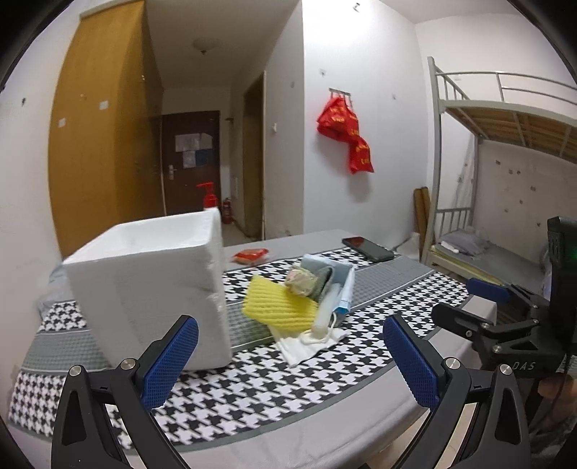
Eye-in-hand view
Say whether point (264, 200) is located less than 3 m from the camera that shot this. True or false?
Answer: True
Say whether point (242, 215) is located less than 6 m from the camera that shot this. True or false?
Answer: True
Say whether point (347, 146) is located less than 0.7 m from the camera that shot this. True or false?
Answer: False
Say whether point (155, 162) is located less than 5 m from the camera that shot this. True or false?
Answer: True
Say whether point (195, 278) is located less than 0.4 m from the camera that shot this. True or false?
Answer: True
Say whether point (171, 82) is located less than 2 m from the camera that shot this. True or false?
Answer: False
